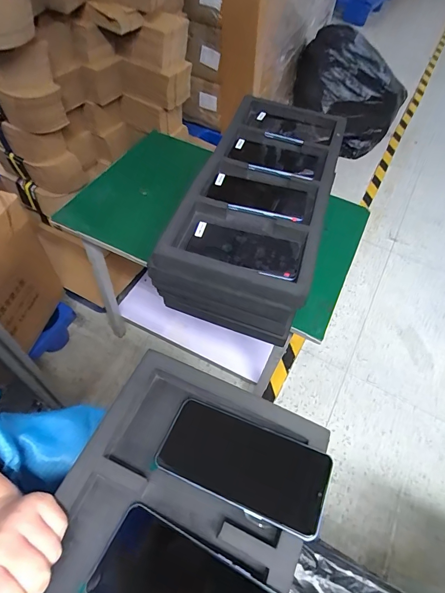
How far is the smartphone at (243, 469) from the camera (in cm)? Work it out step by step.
Opposite edges: (170, 429), (324, 501)
Physical size across the view ≈ 16.8 cm
Apparent size = √((324 - 170)² + (501 - 429)²) = 170 px
Focal length ≈ 360 px
Distance = focal length × physical size / apparent size = 360 × 16.8 / 170 = 35.6 cm
